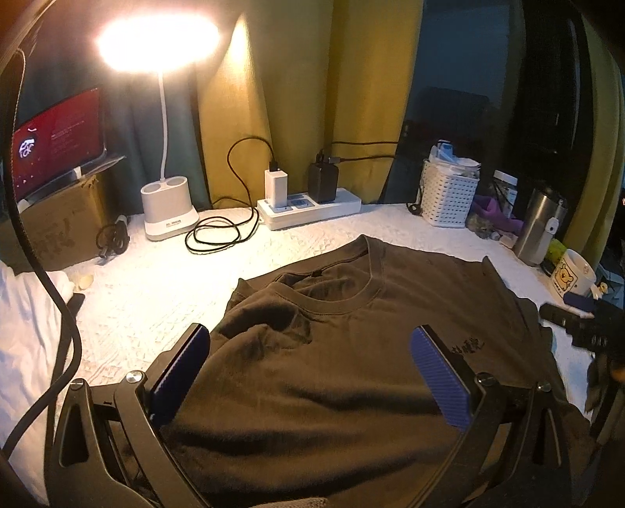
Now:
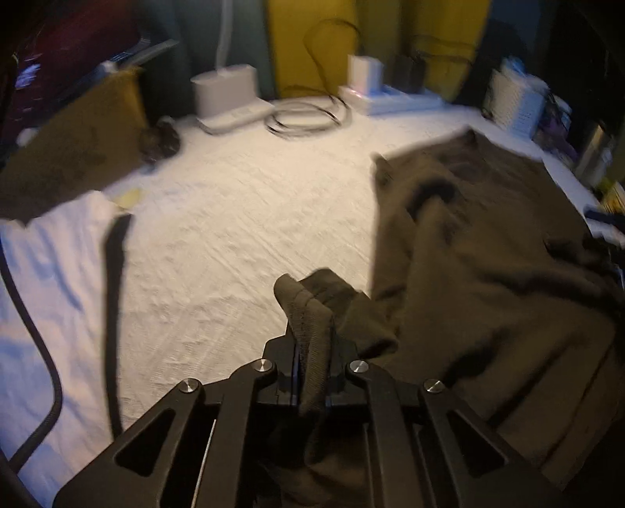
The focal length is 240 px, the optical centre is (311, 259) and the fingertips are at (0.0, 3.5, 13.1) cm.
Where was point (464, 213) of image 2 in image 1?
[301, 333]
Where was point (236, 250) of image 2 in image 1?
[131, 340]
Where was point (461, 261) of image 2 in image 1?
[266, 375]
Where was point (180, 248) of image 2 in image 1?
[105, 329]
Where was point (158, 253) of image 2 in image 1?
[93, 328]
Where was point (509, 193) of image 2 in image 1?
[384, 305]
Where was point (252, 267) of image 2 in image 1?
[136, 353]
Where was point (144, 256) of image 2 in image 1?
[85, 327]
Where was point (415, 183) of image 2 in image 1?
[239, 310]
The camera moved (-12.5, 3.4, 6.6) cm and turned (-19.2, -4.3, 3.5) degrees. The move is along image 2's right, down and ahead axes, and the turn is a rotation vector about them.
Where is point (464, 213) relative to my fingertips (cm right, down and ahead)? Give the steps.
Same point in image 1: (301, 333)
Lens distortion: too large to triangulate
Depth ≈ 17.5 cm
Right of the camera ≈ 13.2 cm
Down from the camera ≈ -4.0 cm
From the fingertips = (right, down, depth) − fingertips = (13.2, -4.0, 17.5) − (0.0, 3.5, 13.1) = (13.2, -7.5, 4.4) cm
Is that point where the fingertips would close? no
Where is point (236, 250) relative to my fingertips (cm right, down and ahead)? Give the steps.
Same point in image 1: (131, 340)
Lens distortion: too large to triangulate
Depth ≈ 16.6 cm
Right of the camera ≈ -5.4 cm
Down from the camera ≈ -0.6 cm
From the fingertips = (right, down, depth) − fingertips = (-5.4, -0.6, 16.6) − (0.0, 3.5, 13.1) = (-5.4, -4.1, 3.5) cm
Is that point where the fingertips would close? no
